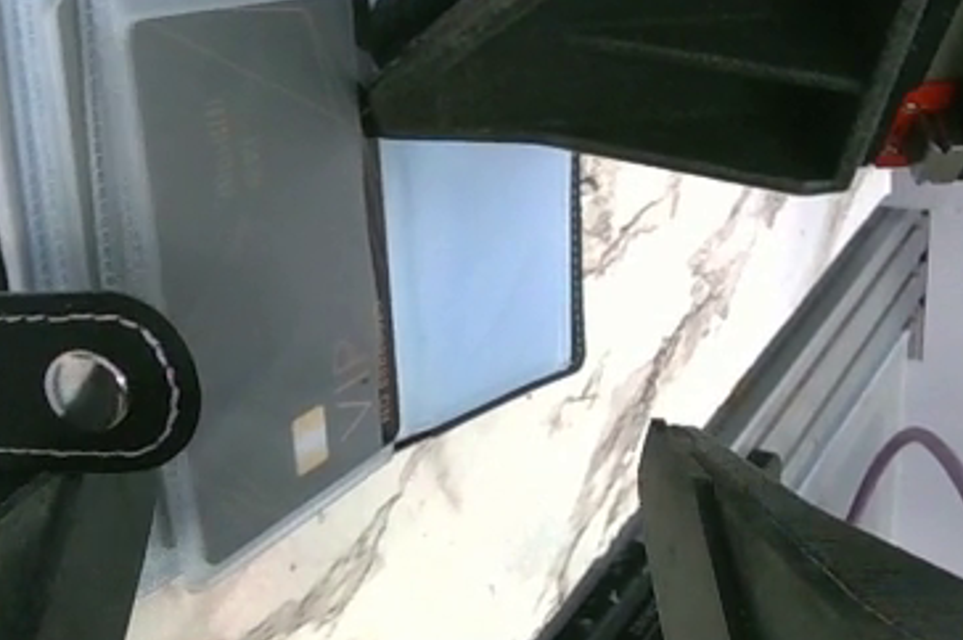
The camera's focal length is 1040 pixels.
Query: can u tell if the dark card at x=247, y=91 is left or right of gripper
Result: left
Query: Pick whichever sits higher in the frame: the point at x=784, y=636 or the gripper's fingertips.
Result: the gripper's fingertips
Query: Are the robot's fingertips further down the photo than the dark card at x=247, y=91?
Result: yes
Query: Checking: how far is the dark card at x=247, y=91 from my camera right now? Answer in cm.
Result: 15.7
